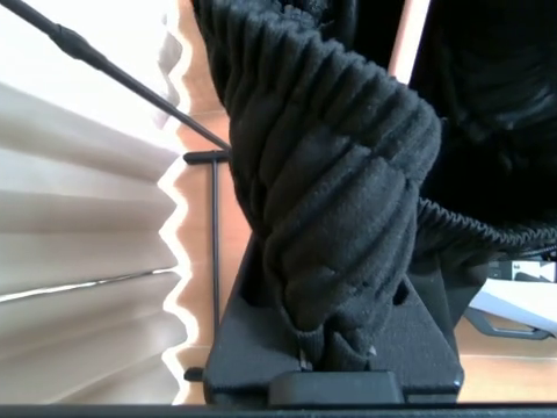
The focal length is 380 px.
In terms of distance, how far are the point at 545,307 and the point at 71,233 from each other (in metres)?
1.169

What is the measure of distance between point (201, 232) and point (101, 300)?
487 millimetres

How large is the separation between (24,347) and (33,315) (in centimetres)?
6.9

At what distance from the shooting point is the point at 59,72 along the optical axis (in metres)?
0.885

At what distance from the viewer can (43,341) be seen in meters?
0.829

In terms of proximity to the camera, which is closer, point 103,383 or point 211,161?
point 103,383

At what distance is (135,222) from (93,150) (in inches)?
10.03

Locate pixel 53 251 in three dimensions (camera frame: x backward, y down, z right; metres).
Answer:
(-0.853, 0.095, -0.504)

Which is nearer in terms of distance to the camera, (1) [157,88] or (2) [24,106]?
(2) [24,106]

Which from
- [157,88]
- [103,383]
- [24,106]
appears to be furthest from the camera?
[157,88]

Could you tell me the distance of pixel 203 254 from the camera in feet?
4.566

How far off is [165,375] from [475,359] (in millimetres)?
962

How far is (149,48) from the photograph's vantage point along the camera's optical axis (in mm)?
1289

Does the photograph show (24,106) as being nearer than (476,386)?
Yes

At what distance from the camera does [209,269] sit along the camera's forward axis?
1383 millimetres

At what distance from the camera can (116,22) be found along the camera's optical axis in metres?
1.109

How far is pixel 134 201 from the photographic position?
1120 mm

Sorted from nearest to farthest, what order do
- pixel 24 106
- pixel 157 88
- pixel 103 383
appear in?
pixel 24 106 < pixel 103 383 < pixel 157 88

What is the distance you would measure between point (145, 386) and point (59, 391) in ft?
1.278

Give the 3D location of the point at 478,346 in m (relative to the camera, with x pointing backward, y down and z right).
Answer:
(-1.054, 0.385, 0.559)

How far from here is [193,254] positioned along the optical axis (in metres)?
1.403

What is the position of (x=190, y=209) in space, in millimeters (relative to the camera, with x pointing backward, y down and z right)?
(-1414, 1, -325)

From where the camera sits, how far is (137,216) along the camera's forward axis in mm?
1163
